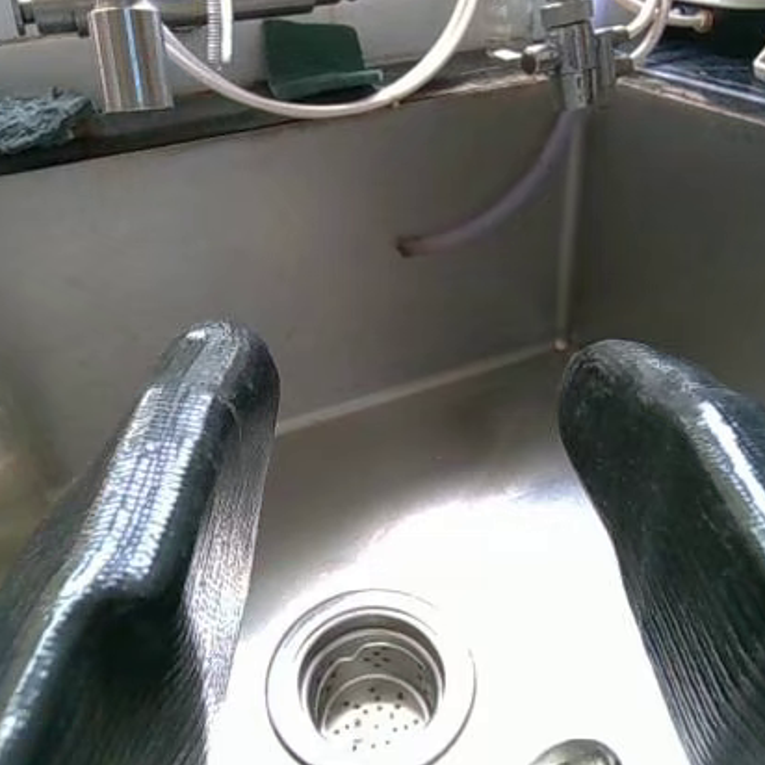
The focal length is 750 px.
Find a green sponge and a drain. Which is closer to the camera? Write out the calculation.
Green sponge: at (314, 58), depth ≈ 47.1 cm
Drain: at (372, 684), depth ≈ 40.4 cm
Depths: 40.4 < 47.1
Answer: drain
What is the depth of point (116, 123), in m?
0.418
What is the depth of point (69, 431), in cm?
48.4
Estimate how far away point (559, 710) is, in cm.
37.4
